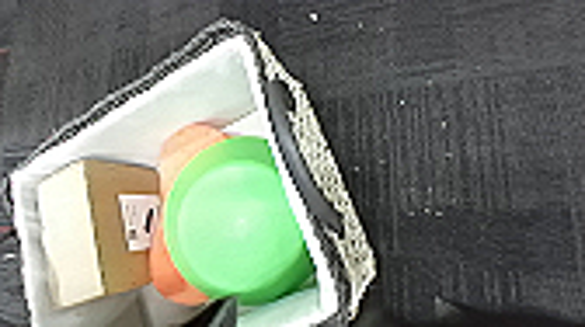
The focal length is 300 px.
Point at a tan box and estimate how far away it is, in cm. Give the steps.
Position in the image: (99, 269)
Edge pixels: (99, 161), (99, 293)
Span in the image = 293 - 161 = 132 px
Physical span ≈ 16.5 cm
Depth = focal length * physical span / span in the image = 300 * 16.5 / 132 = 37.5 cm
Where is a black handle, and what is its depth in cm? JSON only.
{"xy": [280, 102], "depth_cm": 23.8}
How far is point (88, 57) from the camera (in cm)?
63.9
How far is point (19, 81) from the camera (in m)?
0.727
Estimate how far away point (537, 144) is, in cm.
32.8
